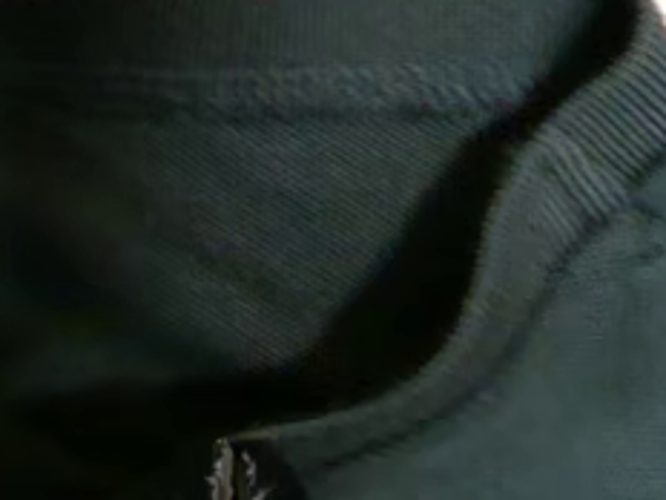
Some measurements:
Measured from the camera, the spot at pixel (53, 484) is 11.8 cm away.
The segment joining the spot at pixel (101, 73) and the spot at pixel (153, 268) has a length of 2.6 cm.
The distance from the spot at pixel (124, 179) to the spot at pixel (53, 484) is 3.9 cm.
